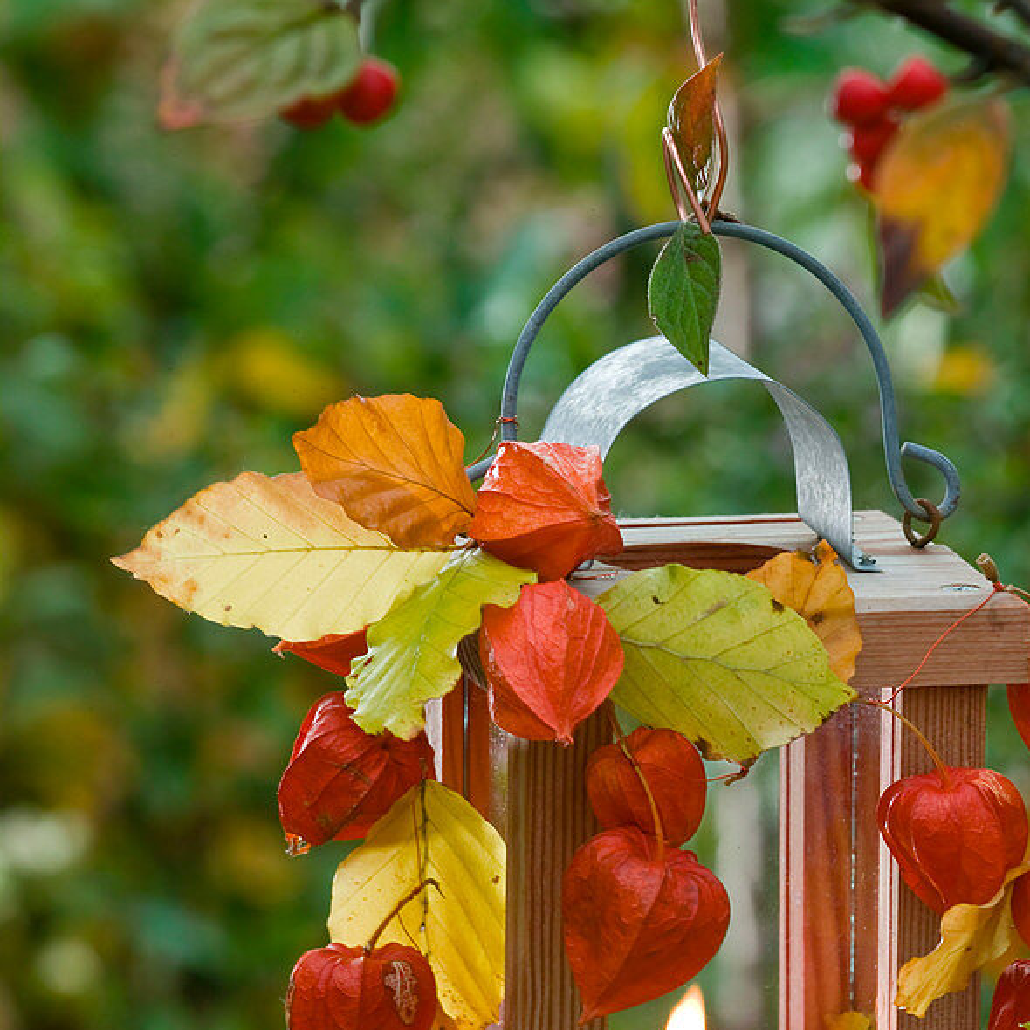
Q: What's the camera's distance to the metal lantern handle at (x=674, y=374) in inches?
A: 32.9
Q: hey which is further back, pixel (x=243, y=23) or pixel (x=456, y=610)
A: pixel (x=456, y=610)
Q: What depth would a depth sensor at the camera report for the curved metal handle at (x=826, y=281) in inches?
A: 33.4
